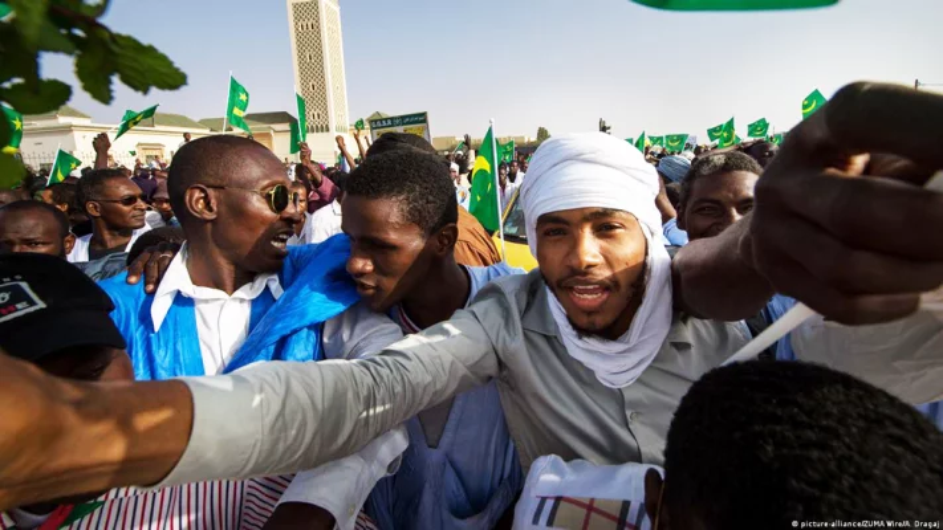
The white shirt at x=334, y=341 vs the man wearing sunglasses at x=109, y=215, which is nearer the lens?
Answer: white shirt
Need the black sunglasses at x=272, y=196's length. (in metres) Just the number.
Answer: 0.172
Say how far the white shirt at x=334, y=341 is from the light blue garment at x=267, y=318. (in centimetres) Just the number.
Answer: 10.7
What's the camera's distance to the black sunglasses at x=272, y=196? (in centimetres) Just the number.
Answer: 107.9
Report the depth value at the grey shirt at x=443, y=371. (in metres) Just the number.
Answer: 0.765
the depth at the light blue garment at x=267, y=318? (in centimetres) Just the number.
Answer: 93.1
